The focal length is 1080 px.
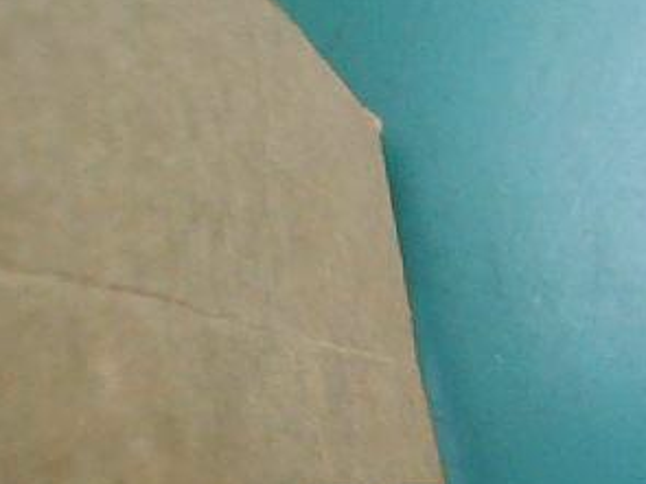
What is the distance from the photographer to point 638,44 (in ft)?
0.833

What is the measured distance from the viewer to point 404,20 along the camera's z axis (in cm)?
27.1

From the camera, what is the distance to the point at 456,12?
0.878 feet

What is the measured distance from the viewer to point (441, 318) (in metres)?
0.260

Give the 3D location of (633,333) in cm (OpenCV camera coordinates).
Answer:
(7.2, 2.1, 24.7)

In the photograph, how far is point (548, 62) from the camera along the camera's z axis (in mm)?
260

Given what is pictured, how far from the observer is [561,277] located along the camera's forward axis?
25.3 centimetres

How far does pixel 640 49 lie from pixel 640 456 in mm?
95

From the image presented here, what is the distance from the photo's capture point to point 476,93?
26.4 cm

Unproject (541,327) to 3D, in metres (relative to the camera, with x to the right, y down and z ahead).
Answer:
(0.052, 0.020, 0.253)

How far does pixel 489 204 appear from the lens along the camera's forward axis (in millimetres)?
260

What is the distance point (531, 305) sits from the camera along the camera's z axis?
254mm

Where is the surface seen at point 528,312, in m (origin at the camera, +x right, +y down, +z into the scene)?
(0.049, 0.017, 0.254)
